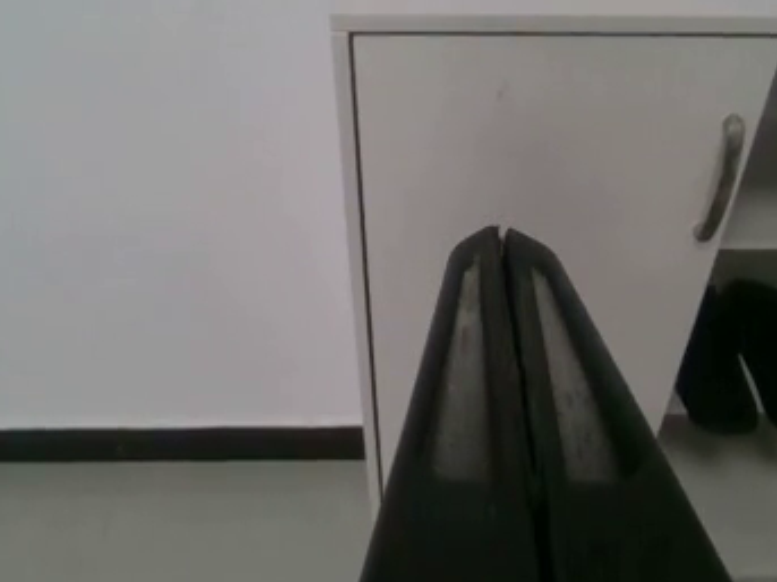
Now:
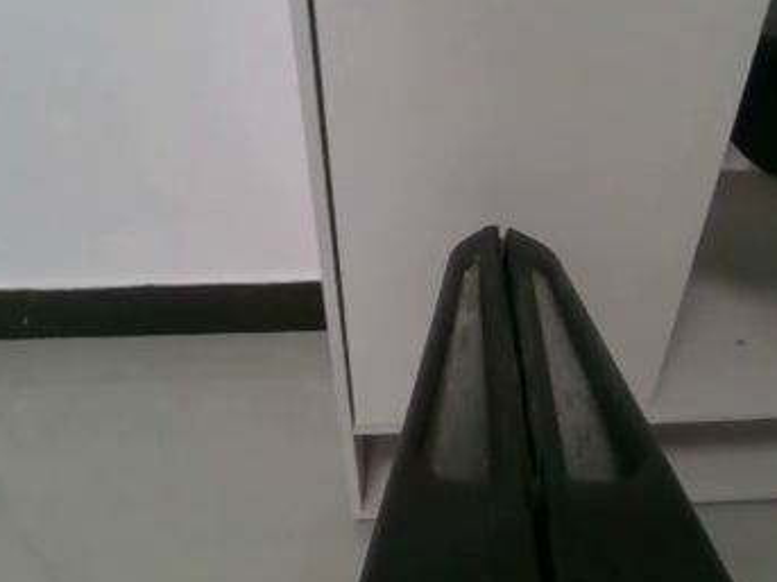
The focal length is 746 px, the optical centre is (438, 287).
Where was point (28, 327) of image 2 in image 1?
[122, 453]
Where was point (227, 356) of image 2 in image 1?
[282, 481]
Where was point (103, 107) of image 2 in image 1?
[196, 309]
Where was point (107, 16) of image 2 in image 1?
[205, 253]
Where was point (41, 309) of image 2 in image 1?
[134, 441]
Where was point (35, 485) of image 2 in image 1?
out of view
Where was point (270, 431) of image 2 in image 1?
[318, 551]
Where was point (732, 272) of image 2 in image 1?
[689, 439]
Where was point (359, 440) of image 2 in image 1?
out of view
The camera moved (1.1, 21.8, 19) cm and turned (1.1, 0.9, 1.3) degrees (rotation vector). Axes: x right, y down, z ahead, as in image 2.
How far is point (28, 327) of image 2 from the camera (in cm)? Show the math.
In image 1: (122, 453)
Lens distortion: small
Corrected for the turn = (122, 453) rotated by (-1.1, -0.9, -1.3) degrees = (111, 477)
Parallax in y = 477 − 327 = 150 px
Pixels from centre = 477 − 287 = 190 px
Depth = (focal length × move down − pixels from centre × move ahead) ÷ parallax = (746 × 21.8 − 190 × 19) ÷ 150 = (16262.8 − 3610) ÷ 150 = 12652.8 ÷ 150 = 84.4 cm
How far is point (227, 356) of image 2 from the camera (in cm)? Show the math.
In image 1: (282, 481)
Lens distortion: small
Corrected for the turn = (282, 481) rotated by (-1.1, -0.9, -1.3) degrees = (274, 501)
Parallax in y = 501 − 356 = 145 px
Pixels from centre = 501 − 287 = 214 px
Depth = (focal length × move down − pixels from centre × move ahead) ÷ parallax = (746 × 21.8 − 214 × 19) ÷ 145 = (16262.8 − 4066) ÷ 145 = 12196.8 ÷ 145 = 84.1 cm
